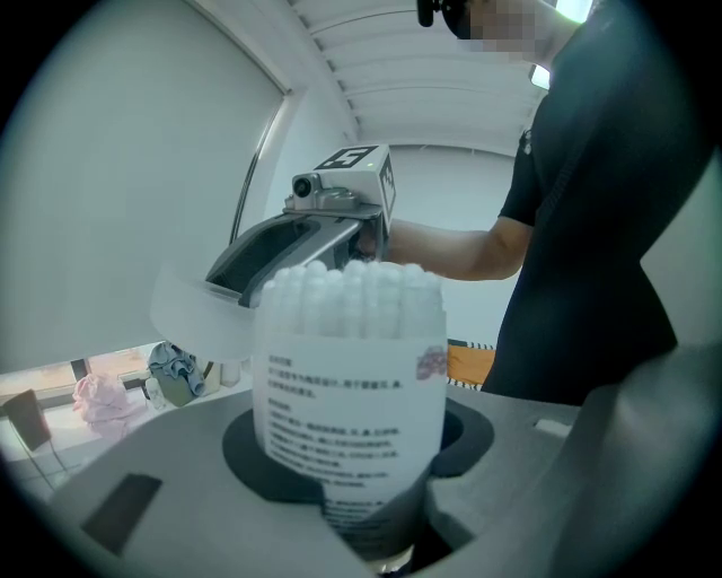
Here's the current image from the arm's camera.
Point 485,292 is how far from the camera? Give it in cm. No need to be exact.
151 cm
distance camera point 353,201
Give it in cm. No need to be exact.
13 cm
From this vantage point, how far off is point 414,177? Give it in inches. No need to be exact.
69 in
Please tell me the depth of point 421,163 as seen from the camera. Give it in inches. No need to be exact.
67 in
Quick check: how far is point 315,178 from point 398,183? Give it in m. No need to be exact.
2.10 m
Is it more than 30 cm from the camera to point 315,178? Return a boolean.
false
